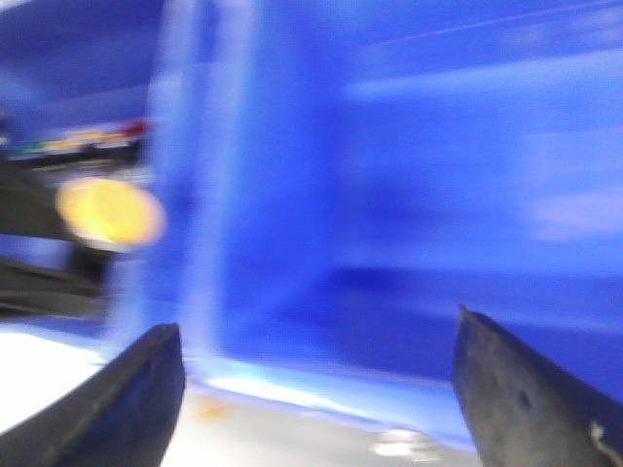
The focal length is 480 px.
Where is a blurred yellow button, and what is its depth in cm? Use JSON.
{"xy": [107, 211], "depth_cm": 22.5}
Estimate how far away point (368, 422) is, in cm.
21.0
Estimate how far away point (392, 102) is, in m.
0.431
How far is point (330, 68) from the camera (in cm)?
38.7
